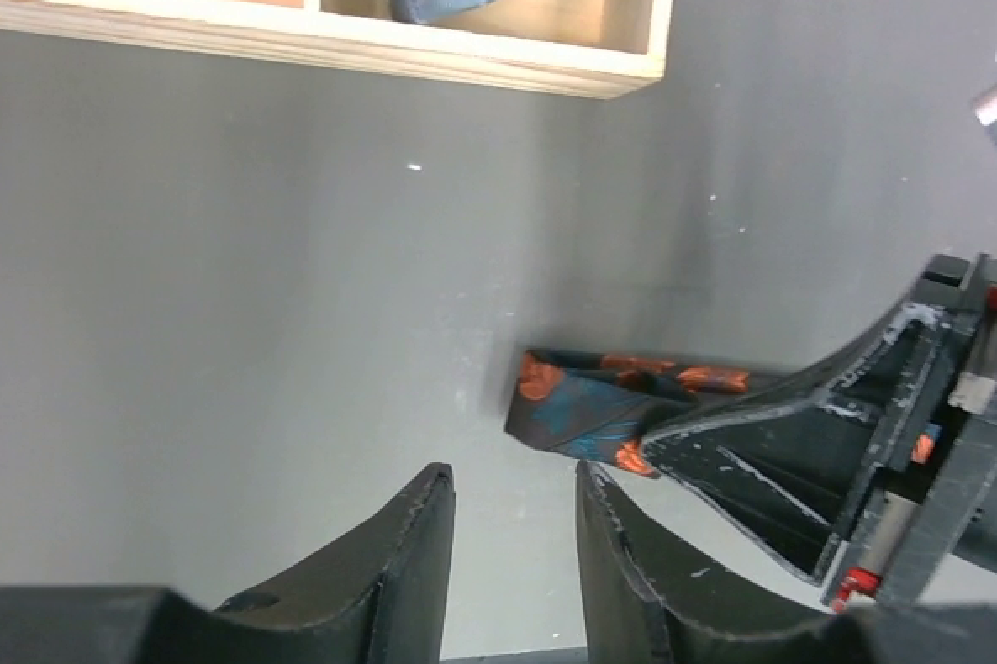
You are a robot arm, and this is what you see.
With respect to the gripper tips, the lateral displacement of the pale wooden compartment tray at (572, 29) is 0.9 inches right.
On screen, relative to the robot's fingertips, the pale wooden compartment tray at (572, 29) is higher.
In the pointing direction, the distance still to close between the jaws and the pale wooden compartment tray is 7.5 inches.
